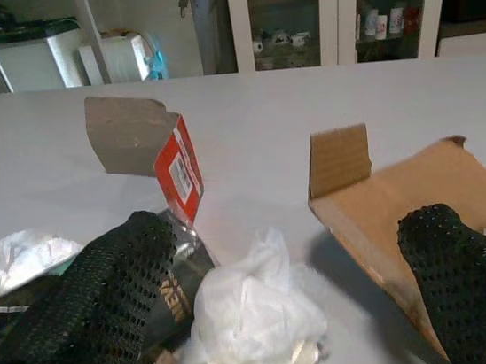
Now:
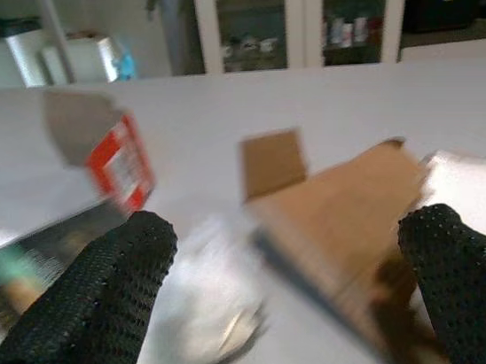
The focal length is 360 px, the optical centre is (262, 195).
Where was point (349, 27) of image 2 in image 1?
[384, 18]
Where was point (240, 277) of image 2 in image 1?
[307, 298]
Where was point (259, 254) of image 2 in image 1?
[315, 267]
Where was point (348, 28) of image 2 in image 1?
[382, 20]
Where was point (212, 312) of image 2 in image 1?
[280, 336]
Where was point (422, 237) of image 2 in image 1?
on the gripper
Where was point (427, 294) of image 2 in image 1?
on the gripper
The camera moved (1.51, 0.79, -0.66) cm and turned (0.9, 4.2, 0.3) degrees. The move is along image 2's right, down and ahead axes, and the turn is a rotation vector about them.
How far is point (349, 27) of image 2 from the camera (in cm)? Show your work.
Match in image 1: (384, 18)
Lens distortion: small
With the camera's turn undone = (384, 18) rotated by (-0.9, -4.2, -0.3) degrees = (354, 28)
Shift in x = 354 - 349 = 5 px, too small to triangulate
Estimated depth ~ 123.2 cm
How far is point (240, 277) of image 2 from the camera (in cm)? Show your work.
Match in image 1: (307, 298)
Lens distortion: small
With the camera's turn undone = (307, 298) rotated by (-0.9, -4.2, -0.3) degrees = (281, 303)
Shift in x = 281 - 240 = 41 px
Pixels from centre = 281 - 262 = 19 px
Depth = (focal length * move right - pixels from centre * move ahead) / shift = (360 * 1.51 - 19 * (-0.66)) / 41 = (543.6 - (-12.54)) / 41 = 556.14 / 41 = 13.6 cm
